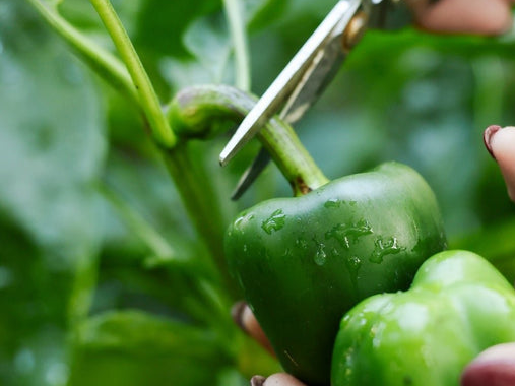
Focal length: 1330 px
(1) Which object lies further away from the lens, the pointed metal blade at (296,75) or point (453,77)?
Solution: It's point (453,77).
(2) Which is closer: the thick green stem at (231,110), point (486,211)?
Solution: The thick green stem at (231,110) is in front.
(3) From where this photo was taken, how far away is point (118,233)? Answer in cm.
Solution: The depth is 51.1 centimetres.
(4) How far from the camera would you say point (398,251) is? Answer in cm.
Solution: 32.6 centimetres or so.
